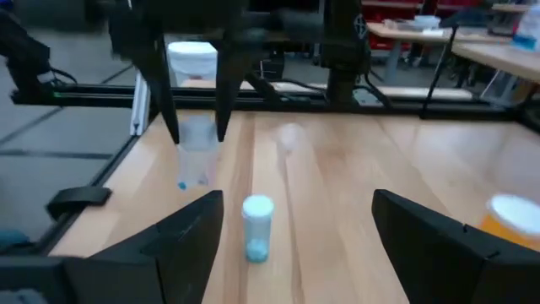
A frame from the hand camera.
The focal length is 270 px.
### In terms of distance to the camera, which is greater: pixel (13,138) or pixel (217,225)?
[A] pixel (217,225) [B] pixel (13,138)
B

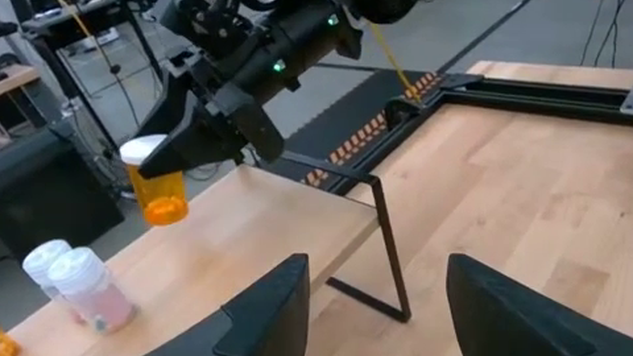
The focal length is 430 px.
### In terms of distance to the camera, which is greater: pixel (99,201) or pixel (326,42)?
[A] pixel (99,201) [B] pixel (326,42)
A

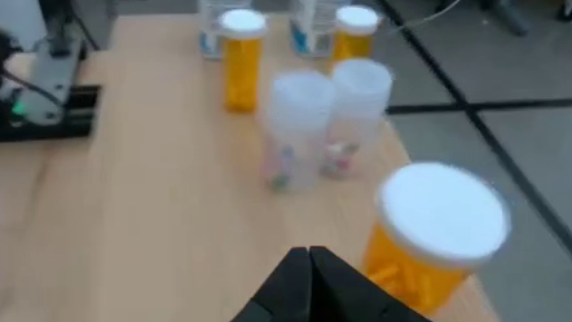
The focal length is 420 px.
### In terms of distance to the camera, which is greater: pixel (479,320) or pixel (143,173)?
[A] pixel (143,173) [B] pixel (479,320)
A

